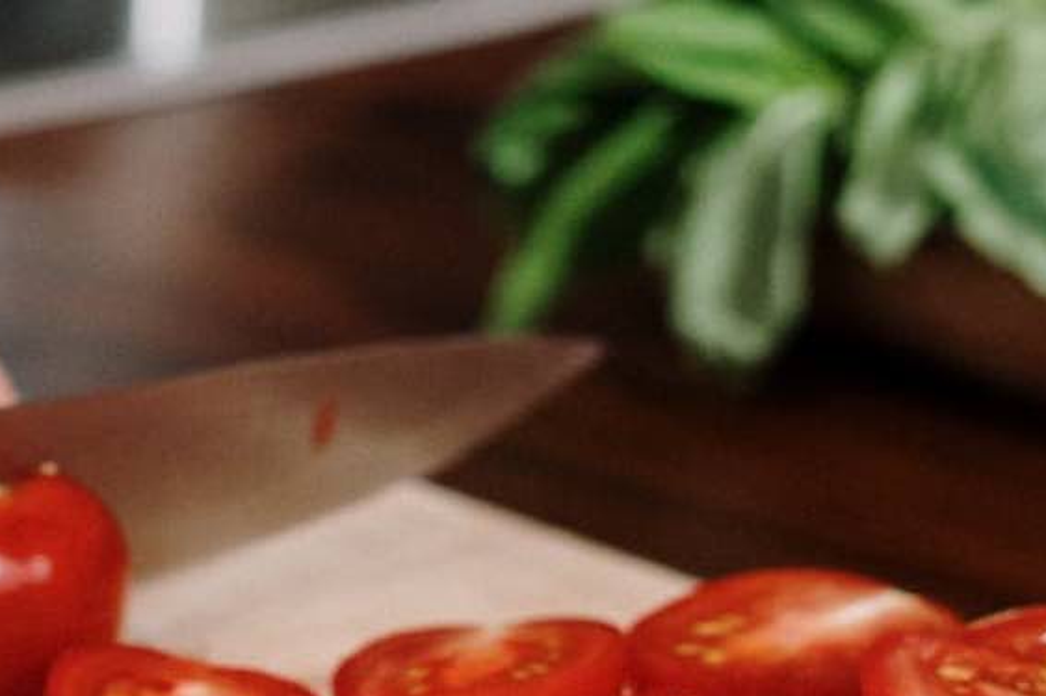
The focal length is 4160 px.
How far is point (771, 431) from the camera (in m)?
0.786
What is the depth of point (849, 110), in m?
0.778
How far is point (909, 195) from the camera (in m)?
0.755
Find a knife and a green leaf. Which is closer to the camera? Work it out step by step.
Knife: pixel (134, 464), depth: about 65.6 cm
Green leaf: pixel (751, 232), depth: about 78.1 cm
Depths: 65.6 < 78.1
Closer to the camera: knife
